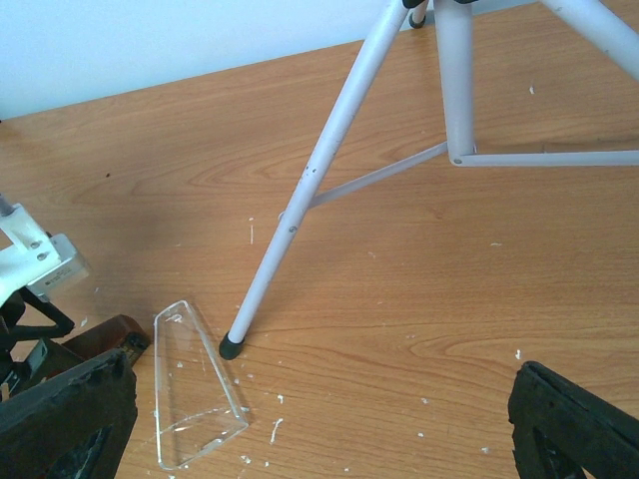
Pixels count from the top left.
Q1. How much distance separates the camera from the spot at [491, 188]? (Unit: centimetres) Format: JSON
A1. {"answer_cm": 34.5}

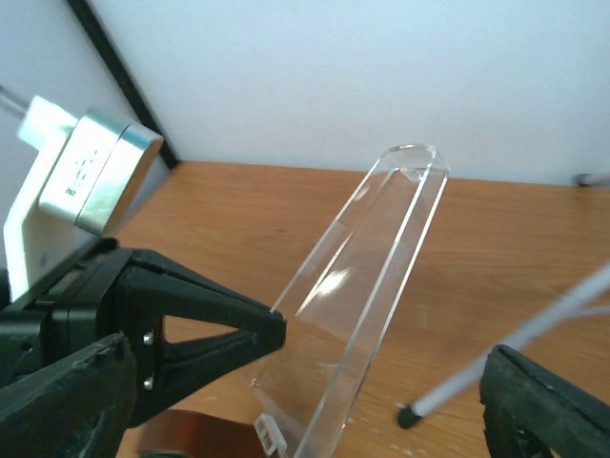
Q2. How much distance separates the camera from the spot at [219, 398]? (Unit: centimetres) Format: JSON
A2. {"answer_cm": 44.4}

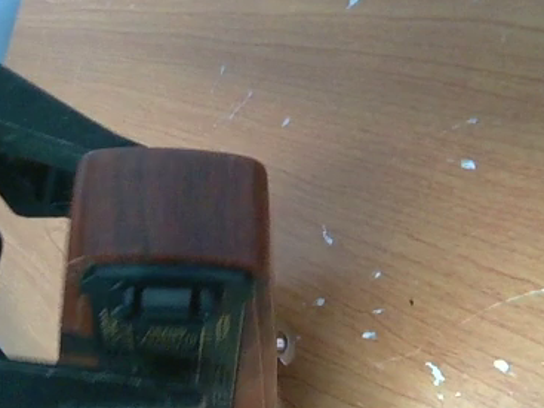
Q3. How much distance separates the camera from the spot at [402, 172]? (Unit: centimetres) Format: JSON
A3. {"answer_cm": 26.4}

